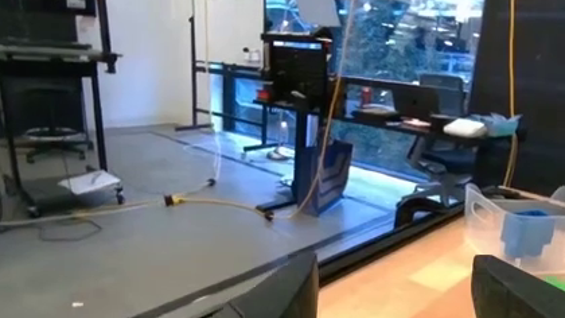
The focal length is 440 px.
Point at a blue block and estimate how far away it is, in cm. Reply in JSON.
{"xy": [528, 227], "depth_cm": 54.8}
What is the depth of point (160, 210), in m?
2.840
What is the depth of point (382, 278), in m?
0.510
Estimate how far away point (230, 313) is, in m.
0.073
